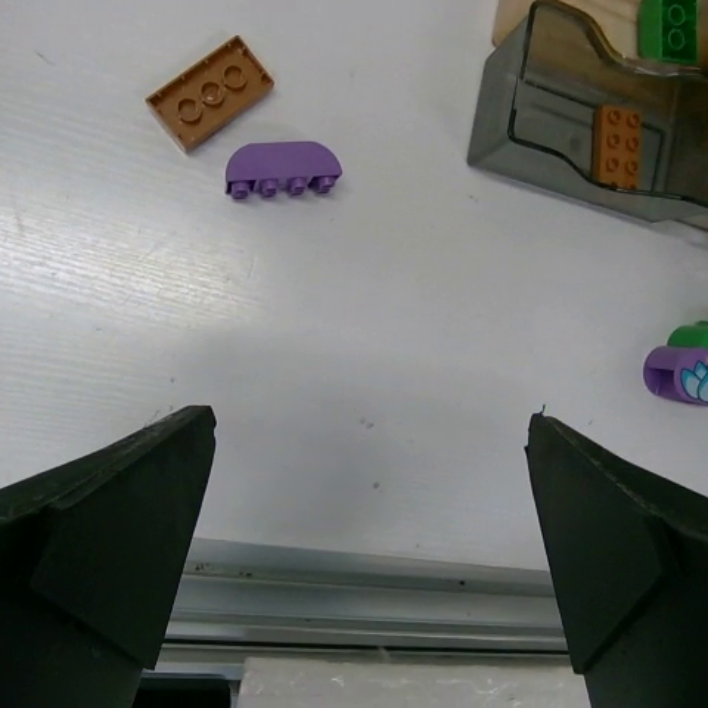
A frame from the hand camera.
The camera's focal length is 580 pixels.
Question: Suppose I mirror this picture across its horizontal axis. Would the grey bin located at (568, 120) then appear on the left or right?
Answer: right

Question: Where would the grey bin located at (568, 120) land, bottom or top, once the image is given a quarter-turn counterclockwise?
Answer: top

